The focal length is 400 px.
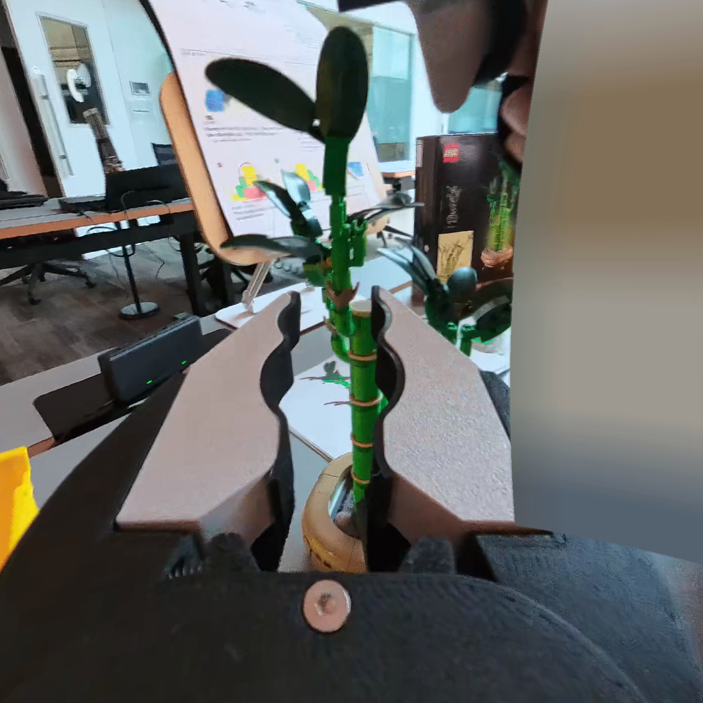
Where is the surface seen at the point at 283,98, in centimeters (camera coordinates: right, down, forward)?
(-2.1, -7.9, 11.9)

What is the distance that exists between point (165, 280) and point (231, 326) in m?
2.885

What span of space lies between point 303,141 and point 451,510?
0.585m

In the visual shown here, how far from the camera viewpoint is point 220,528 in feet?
0.217

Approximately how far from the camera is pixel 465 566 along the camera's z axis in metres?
0.067

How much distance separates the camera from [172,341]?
47.5 centimetres

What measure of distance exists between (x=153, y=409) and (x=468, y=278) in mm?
167

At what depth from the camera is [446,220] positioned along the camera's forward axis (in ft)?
2.037

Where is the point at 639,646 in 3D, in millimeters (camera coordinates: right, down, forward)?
(36, 37, 53)

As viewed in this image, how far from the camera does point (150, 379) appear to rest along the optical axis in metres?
0.460

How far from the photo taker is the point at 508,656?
1.91 inches

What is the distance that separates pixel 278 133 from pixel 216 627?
57.7cm

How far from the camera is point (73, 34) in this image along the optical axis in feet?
10.660

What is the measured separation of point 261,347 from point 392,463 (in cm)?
4.7

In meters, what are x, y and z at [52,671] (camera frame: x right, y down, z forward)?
(-0.034, 0.036, 0.046)

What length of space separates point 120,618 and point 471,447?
6.0 cm

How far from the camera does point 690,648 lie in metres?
0.235

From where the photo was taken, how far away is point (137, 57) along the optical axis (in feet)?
12.181
